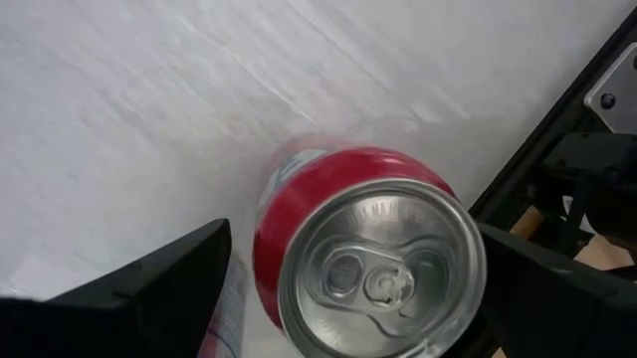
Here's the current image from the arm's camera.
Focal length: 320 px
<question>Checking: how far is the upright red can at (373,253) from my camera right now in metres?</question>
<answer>0.084 m</answer>
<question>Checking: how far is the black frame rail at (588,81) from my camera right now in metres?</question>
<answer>0.213 m</answer>
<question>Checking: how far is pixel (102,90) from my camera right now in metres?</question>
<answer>0.177 m</answer>
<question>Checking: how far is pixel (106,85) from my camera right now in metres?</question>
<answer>0.177 m</answer>
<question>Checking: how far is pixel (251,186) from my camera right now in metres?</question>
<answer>0.199 m</answer>
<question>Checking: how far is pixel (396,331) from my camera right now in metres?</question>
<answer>0.087 m</answer>
